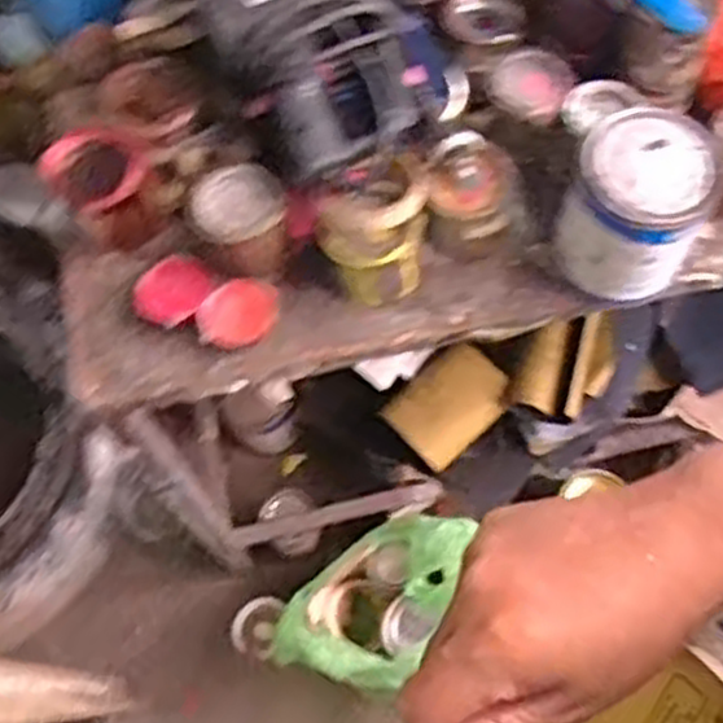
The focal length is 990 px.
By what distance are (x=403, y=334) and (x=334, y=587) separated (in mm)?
690

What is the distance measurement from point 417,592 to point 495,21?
737mm

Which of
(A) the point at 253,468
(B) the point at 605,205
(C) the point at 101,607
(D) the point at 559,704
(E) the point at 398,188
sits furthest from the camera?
(A) the point at 253,468

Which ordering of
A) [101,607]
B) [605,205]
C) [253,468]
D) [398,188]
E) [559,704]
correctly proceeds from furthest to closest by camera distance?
1. [253,468]
2. [101,607]
3. [398,188]
4. [605,205]
5. [559,704]

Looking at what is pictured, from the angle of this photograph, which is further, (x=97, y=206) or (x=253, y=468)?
(x=253, y=468)

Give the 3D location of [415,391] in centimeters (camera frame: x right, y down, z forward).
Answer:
(7.1, 3.8, 127.9)

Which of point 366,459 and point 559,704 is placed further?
point 366,459

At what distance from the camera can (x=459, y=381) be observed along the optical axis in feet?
4.141

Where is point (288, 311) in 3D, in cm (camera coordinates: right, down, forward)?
(-5.6, -4.1, 79.8)

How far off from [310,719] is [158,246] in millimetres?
887

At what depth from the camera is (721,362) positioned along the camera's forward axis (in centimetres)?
136.0

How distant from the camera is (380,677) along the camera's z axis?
1.201 metres

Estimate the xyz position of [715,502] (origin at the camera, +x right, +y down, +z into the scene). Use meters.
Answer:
(0.137, 0.055, 0.374)

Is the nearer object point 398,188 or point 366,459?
point 398,188

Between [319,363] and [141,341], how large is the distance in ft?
0.456

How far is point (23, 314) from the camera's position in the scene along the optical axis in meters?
1.495

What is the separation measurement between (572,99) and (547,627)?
0.540 meters

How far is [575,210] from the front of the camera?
70.8cm

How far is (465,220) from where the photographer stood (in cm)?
77.1

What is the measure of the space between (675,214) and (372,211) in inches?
8.97

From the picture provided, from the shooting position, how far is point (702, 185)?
685 mm

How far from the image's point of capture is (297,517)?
133.6 centimetres

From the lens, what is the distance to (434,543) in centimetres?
128.4
